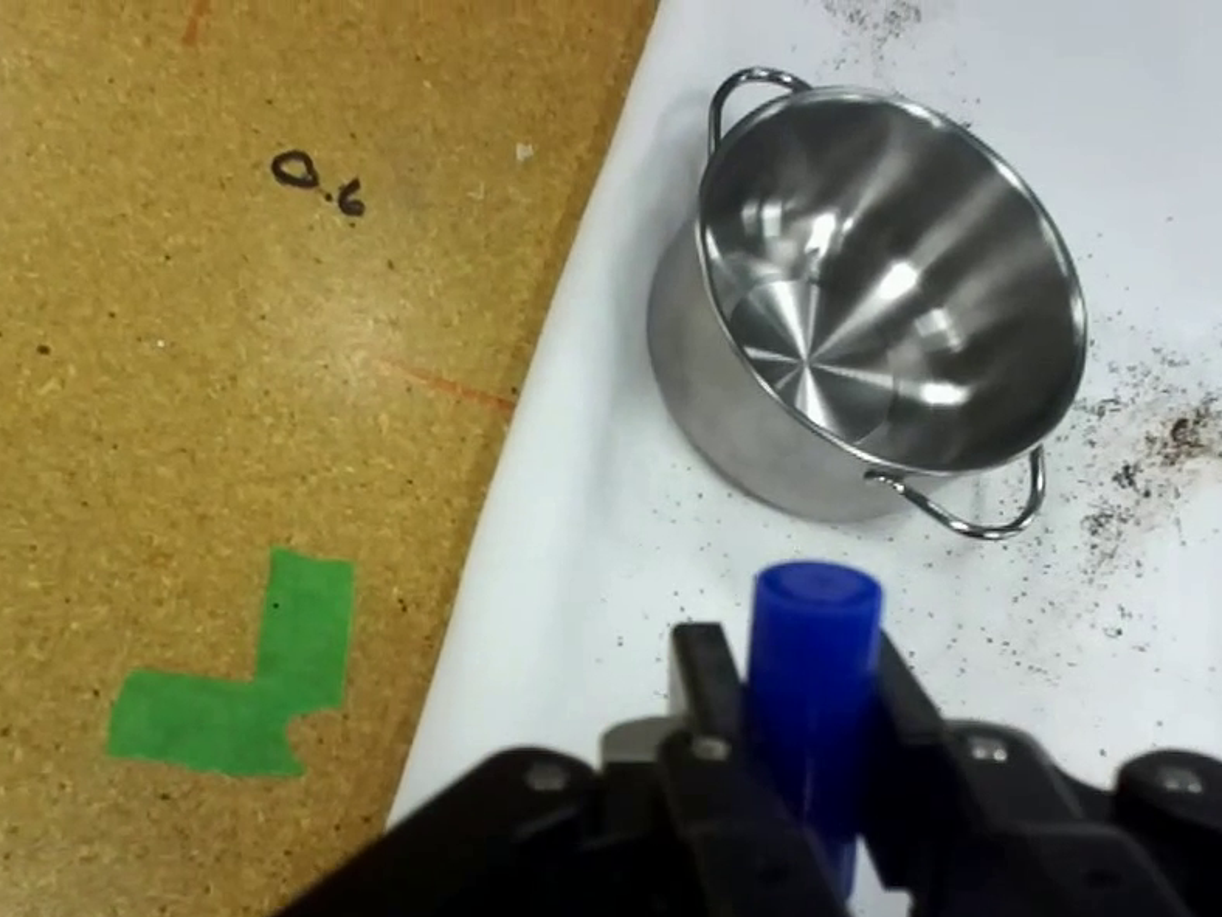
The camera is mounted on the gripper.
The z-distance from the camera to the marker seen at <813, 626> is 13.6 cm.
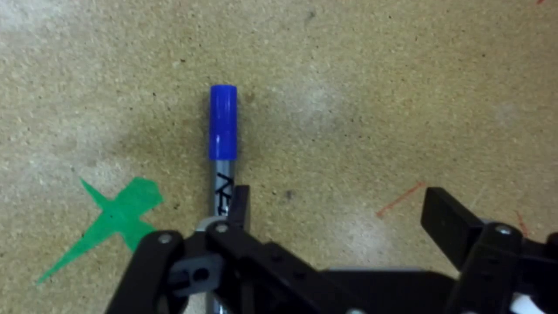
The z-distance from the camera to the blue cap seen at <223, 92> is 19.0 cm.
